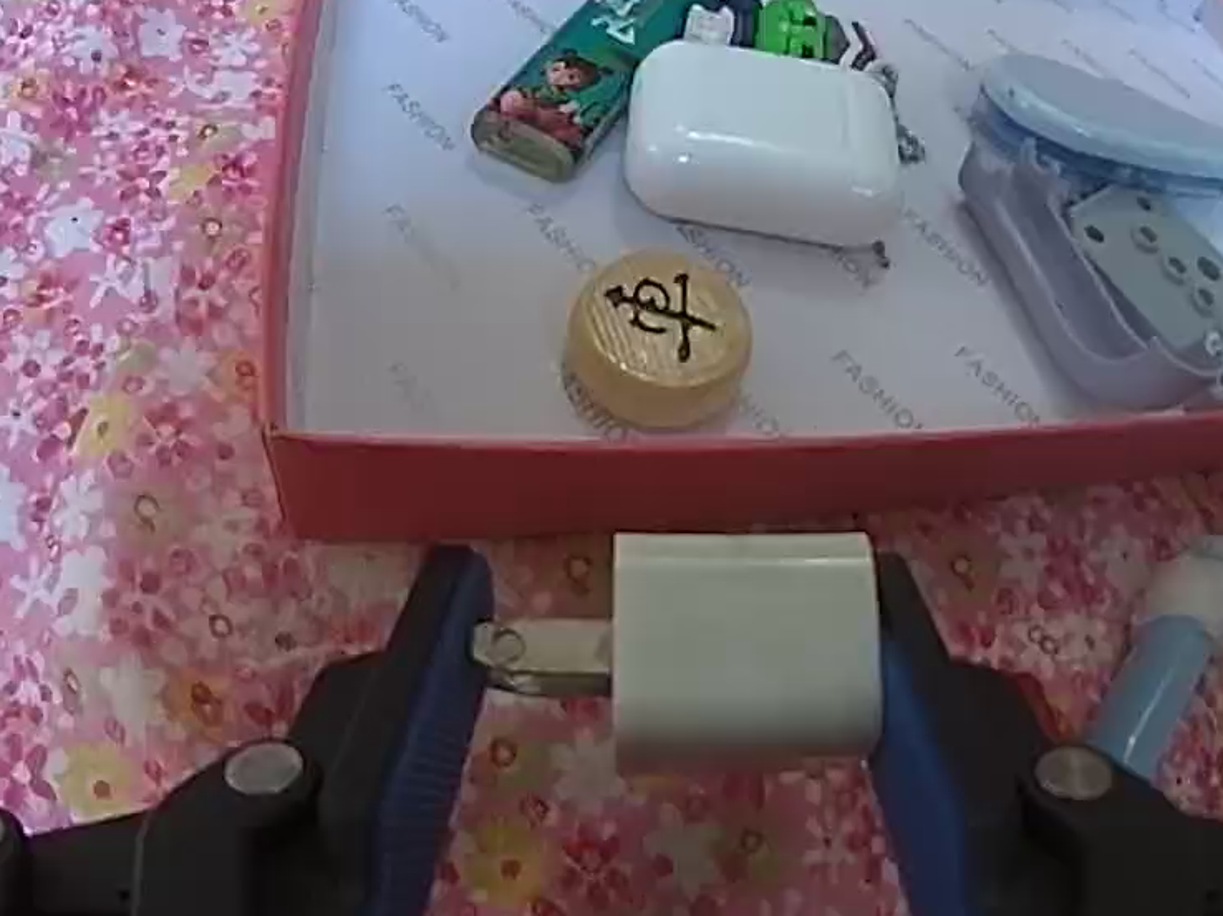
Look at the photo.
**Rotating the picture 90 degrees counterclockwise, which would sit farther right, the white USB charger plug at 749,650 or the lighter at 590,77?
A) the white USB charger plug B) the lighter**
A

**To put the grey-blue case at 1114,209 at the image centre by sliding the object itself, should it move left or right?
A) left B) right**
A

